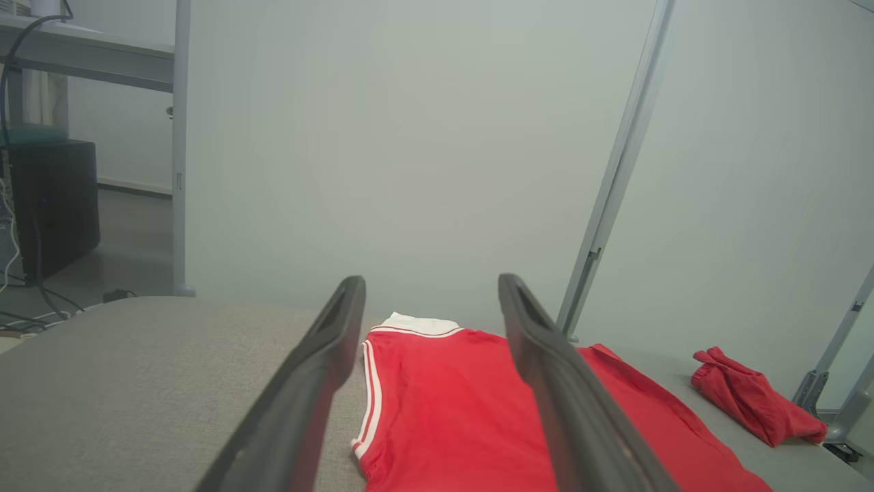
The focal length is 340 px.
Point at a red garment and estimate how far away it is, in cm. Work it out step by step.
Pixel: (735, 387)
Edge pixels: (739, 422), (769, 383)
Size in pixels = √((769 - 739)² + (422 - 383)²) = 49 px
Actual size ≈ 6.6 cm
Depth = focal length · actual size / size in pixels = 340 · 6.6 / 49 = 45.8 cm
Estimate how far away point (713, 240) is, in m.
0.876
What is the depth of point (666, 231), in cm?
86.3
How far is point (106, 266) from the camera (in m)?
1.343
